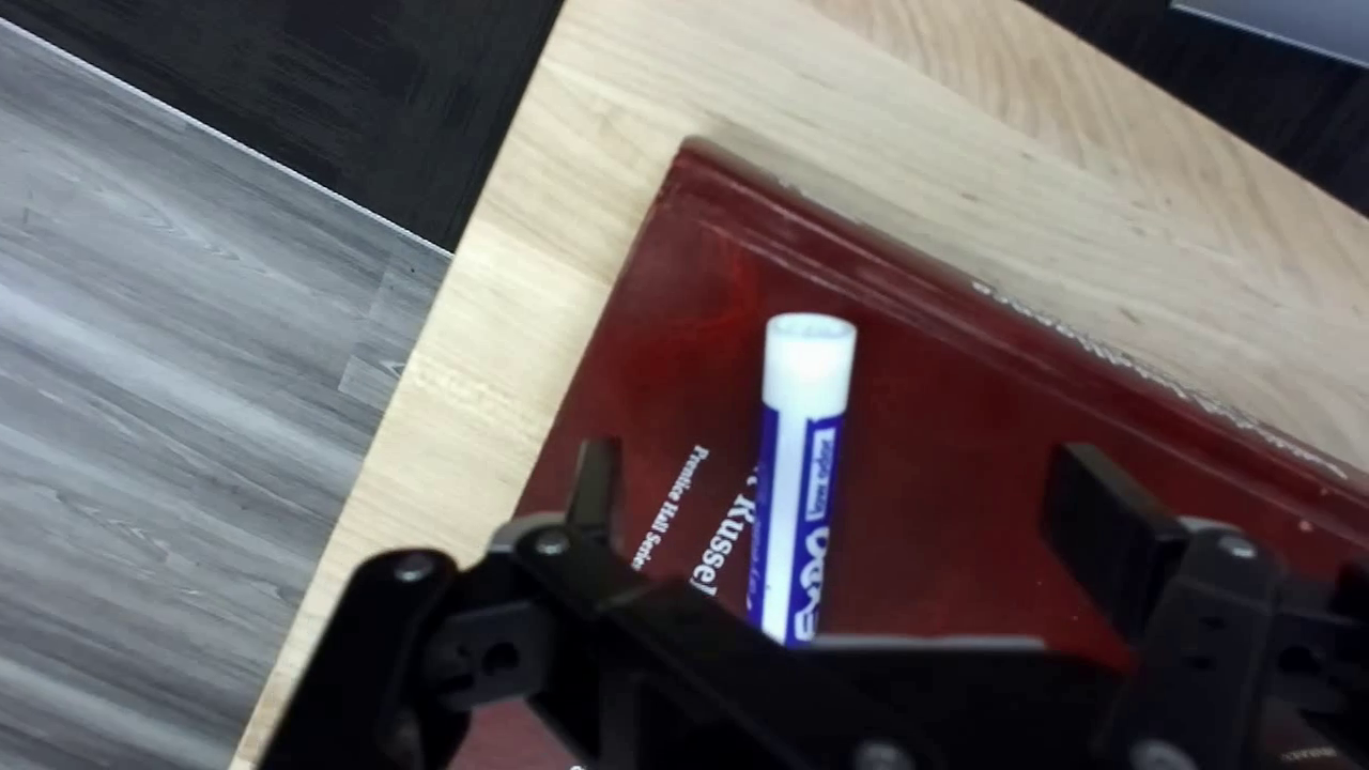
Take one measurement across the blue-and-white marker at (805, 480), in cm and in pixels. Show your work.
Real span ~ 1.7 cm
Edges: (758, 474), (833, 484)
Span in the image = sqrt((833 - 758)**2 + (484 - 474)**2) = 76 px
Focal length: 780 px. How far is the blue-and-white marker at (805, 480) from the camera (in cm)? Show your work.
Depth = focal length * real span / span in the image = 780 * 1.7 / 76 = 17.4 cm
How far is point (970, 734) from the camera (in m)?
0.083
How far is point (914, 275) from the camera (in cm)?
17.4
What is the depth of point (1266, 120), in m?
1.007
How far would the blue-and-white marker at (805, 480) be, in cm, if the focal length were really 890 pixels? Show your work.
Depth = focal length * real span / span in the image = 890 * 1.7 / 76 = 19.9 cm
